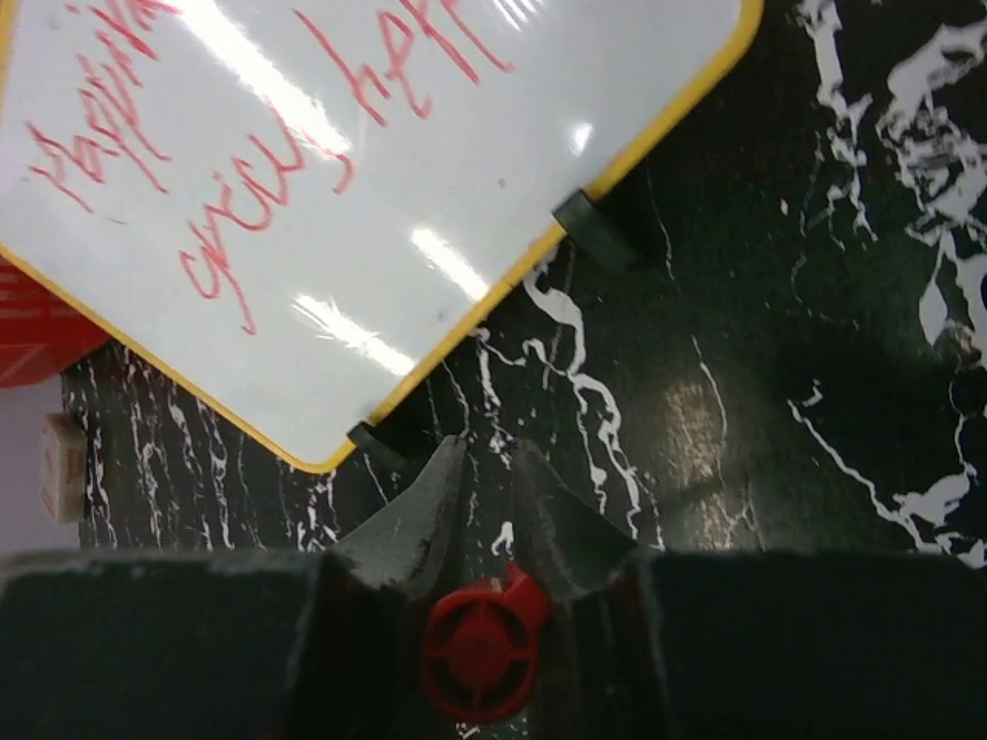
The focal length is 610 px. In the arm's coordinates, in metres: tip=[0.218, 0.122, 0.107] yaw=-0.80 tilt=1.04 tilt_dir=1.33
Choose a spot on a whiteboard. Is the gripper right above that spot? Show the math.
Whiteboard: at (289, 196)
Where the gripper would land: (672, 417)
Error right in the image ≈ -0.121 m
Error up in the image ≈ 0.086 m
Image right, in the arm's axes = (cos(yaw), sin(yaw)) = (cos(-0.80), sin(-0.80)) = (0.697, -0.717)
Image up, in the arm's axes = (-sin(yaw), cos(yaw)) = (0.717, 0.697)
Move = error right · image right + error up · image up = -0.121 · (0.697, -0.717) + 0.086 · (0.717, 0.697) = (-0.023, 0.147) m
New position = tip + move = (0.218, 0.122) + (-0.023, 0.147) = (0.195, 0.269) m
Length of the move = √((-0.023)² + 0.147²) = 0.149 m
Lined up (within 0.02 m)? 0.149 ≥ 0.02, so no
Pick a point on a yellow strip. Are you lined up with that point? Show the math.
Yellow strip: at (725, 60)
Where the gripper would land: (672, 417)
Error right in the image ≈ 0.028 m
Error up in the image ≈ 0.111 m
Image right, in the arm's axes = (cos(yaw), sin(yaw)) = (cos(-0.80), sin(-0.80)) = (0.697, -0.717)
Image up, in the arm's axes = (-sin(yaw), cos(yaw)) = (0.717, 0.697)
Move = error right · image right + error up · image up = 0.028 · (0.697, -0.717) + 0.111 · (0.717, 0.697) = (0.099, 0.057) m
New position = tip + move = (0.218, 0.122) + (0.099, 0.057) = (0.317, 0.179) m
Length of the move = √(0.099² + 0.057²) = 0.114 m
Lined up (within 0.02 m)? 0.114 ≥ 0.02, so no
